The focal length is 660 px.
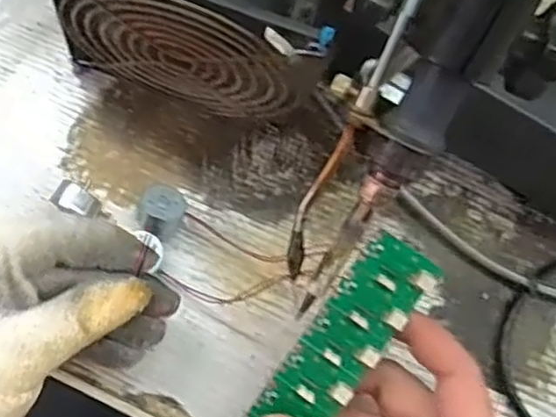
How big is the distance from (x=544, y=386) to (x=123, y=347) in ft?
0.692

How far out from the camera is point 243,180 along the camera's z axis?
1.149 ft

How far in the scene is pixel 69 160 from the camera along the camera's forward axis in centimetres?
33.3

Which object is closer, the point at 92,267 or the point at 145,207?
the point at 92,267

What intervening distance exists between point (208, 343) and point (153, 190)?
0.082 m

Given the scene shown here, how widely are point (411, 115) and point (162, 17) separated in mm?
104

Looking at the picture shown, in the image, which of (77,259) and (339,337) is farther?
(339,337)

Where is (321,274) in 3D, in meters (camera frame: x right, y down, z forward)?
(0.015, 0.025, 0.261)

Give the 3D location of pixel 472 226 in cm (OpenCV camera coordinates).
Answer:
(9.7, 0.9, 37.0)

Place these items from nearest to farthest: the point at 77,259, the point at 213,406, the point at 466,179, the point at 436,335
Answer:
the point at 77,259 < the point at 436,335 < the point at 213,406 < the point at 466,179

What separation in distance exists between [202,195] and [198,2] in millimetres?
125

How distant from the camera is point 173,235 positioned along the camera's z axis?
33.7 cm

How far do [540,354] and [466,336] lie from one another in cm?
3.7

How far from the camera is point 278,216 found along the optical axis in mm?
351

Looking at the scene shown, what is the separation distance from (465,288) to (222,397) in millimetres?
136

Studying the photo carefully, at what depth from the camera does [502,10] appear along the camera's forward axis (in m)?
0.215

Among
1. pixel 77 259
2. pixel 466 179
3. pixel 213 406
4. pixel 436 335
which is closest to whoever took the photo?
pixel 77 259

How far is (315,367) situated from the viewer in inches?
11.74

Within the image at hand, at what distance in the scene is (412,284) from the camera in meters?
0.295

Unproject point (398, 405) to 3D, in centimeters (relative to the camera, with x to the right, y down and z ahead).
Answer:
(4.9, 8.4, 30.6)

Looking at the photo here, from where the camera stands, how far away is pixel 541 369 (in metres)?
0.363

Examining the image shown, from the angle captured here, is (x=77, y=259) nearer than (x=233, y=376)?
Yes

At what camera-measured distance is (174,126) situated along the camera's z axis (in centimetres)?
34.9
